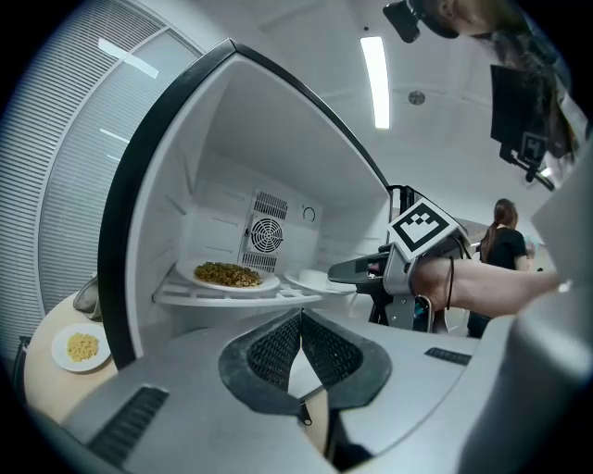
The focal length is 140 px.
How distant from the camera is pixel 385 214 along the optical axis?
294mm

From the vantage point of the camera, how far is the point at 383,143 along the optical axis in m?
2.094

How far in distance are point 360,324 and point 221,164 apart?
0.330m

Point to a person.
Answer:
(504, 245)

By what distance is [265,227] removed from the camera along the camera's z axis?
320 millimetres

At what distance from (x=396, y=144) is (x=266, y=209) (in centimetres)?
298.1

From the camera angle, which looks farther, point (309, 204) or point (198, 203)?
point (309, 204)

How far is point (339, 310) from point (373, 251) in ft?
0.561

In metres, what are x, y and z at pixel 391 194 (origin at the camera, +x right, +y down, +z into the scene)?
(0.226, -0.104, 0.293)

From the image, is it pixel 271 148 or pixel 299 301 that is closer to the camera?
pixel 299 301

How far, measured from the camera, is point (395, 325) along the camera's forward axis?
12.6 centimetres

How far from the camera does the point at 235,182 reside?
274 millimetres

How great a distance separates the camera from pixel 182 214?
0.184m

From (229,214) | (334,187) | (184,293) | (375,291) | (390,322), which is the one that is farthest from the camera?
(334,187)

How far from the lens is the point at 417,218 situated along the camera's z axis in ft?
0.439

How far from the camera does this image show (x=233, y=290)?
0.448 ft

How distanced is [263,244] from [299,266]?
0.137 metres

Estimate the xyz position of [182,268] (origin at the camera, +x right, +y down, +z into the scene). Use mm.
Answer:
(-148, 40, 148)
